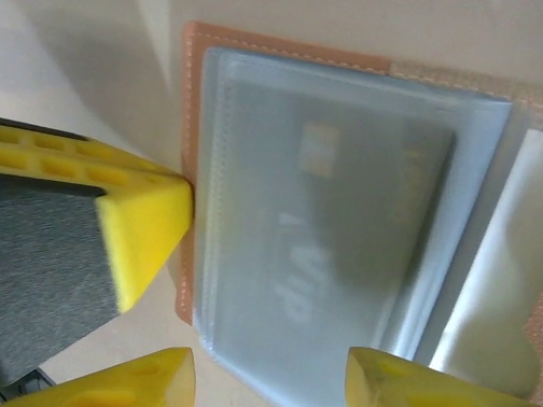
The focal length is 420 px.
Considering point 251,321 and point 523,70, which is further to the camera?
point 251,321

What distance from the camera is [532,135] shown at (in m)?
0.080

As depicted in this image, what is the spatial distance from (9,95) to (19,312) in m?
0.135

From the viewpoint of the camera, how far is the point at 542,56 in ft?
0.249

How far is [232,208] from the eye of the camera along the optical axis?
0.112 m

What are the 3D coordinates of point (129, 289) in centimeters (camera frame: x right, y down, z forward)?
(-3.7, 2.3, 11.0)

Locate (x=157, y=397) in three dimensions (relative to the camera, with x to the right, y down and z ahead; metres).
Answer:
(-0.018, 0.031, 0.067)

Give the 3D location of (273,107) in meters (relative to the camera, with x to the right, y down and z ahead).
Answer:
(0.000, -0.022, 0.096)

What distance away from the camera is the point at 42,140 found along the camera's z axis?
12.1 cm

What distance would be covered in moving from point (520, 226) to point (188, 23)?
98 mm

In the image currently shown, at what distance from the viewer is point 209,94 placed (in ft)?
0.364

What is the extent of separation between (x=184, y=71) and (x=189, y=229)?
5.0 cm

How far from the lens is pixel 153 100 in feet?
0.450

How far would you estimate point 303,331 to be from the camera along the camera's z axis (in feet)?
0.358

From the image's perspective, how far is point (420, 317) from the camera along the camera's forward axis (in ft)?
0.298

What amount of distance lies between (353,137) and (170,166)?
75mm

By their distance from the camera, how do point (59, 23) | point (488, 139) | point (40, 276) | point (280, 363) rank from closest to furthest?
point (488, 139), point (40, 276), point (280, 363), point (59, 23)

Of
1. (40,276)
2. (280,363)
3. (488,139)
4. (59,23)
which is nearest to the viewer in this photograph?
(488,139)

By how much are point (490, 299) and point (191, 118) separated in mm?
94

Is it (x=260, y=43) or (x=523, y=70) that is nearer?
(x=523, y=70)

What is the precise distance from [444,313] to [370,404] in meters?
0.030

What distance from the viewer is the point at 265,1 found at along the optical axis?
0.341 ft

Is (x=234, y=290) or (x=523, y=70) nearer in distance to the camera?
(x=523, y=70)
